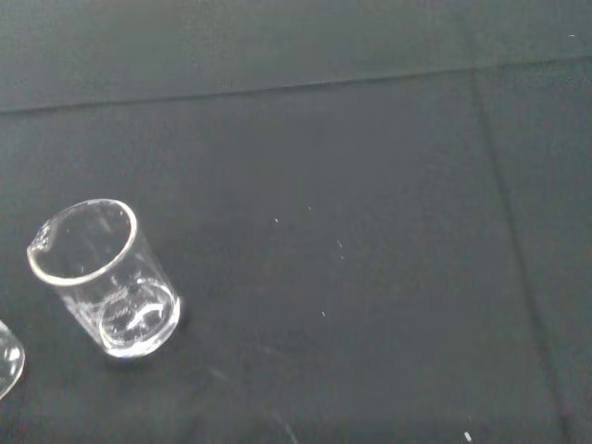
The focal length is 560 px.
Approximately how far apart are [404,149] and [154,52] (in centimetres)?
35.5

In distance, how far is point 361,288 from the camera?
415 millimetres

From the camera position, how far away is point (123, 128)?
0.594m

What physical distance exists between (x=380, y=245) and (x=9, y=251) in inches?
12.60

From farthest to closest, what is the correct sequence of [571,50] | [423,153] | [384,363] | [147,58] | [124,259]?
[147,58] → [571,50] → [423,153] → [384,363] → [124,259]

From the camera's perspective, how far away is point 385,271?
0.422m

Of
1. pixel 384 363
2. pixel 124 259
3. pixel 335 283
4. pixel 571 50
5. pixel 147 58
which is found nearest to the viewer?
pixel 124 259

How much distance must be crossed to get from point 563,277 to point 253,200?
0.823ft

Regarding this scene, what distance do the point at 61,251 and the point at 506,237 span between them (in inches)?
12.49

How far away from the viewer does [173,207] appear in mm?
502

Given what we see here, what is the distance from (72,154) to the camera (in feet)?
1.888

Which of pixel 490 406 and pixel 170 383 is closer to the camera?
pixel 490 406

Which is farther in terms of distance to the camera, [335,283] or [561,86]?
[561,86]

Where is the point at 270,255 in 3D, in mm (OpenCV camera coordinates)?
(-22, 26, 449)

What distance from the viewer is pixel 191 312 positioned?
0.423 meters

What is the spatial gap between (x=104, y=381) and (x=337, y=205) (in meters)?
0.224

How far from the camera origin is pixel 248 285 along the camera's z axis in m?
0.432

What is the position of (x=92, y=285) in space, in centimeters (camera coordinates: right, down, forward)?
(-12.2, 3.7, 33.6)

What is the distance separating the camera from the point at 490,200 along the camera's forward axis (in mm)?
455

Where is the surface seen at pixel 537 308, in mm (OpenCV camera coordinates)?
(161, 58, 384)

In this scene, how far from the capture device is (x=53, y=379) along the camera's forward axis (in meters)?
0.402

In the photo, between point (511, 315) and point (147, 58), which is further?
point (147, 58)

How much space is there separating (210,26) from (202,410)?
1.666 feet
